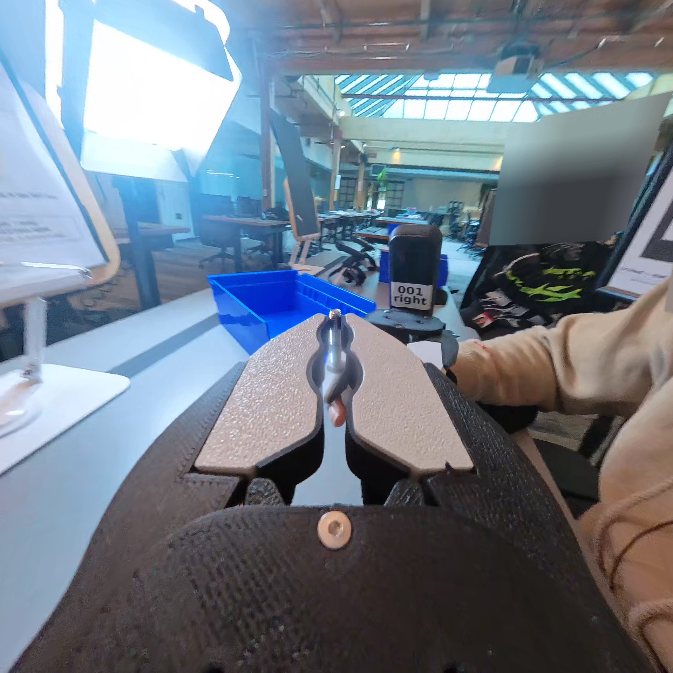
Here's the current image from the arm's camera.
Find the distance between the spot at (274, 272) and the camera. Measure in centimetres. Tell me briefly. The camera sees the spot at (274, 272) at a depth of 66.6 centimetres.
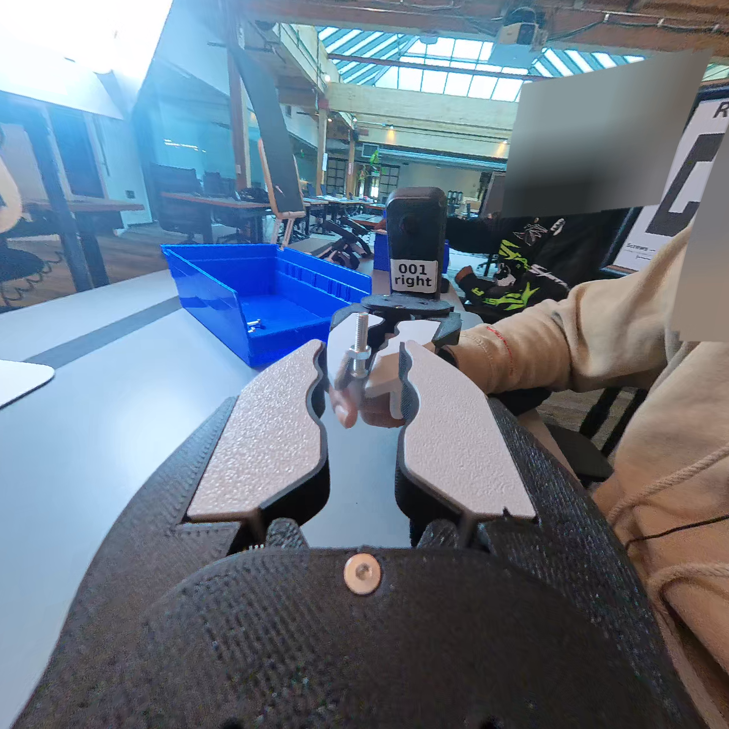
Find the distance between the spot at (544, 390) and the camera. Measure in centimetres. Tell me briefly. The camera sees the spot at (544, 390) at a depth of 38.6 centimetres.
